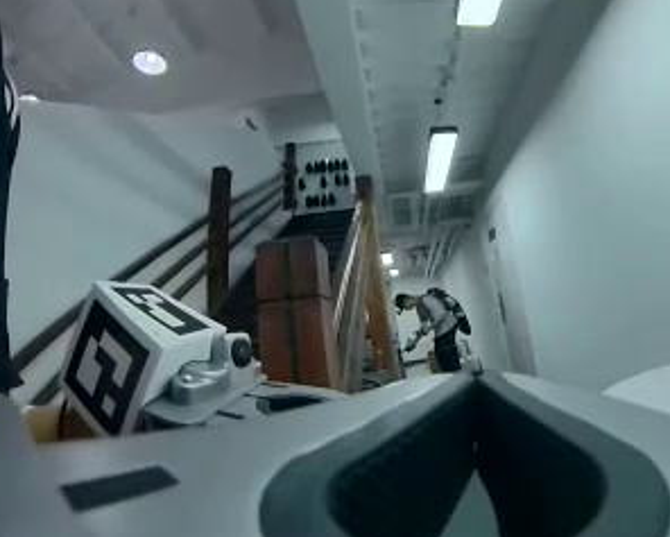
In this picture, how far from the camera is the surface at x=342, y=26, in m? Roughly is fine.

1.4 m

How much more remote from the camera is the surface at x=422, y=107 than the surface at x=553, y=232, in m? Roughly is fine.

0.5 m

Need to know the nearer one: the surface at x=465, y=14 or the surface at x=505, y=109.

the surface at x=465, y=14

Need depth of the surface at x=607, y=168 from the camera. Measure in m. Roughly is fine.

1.2 m

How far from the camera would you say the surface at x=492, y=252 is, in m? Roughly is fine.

3.5 m

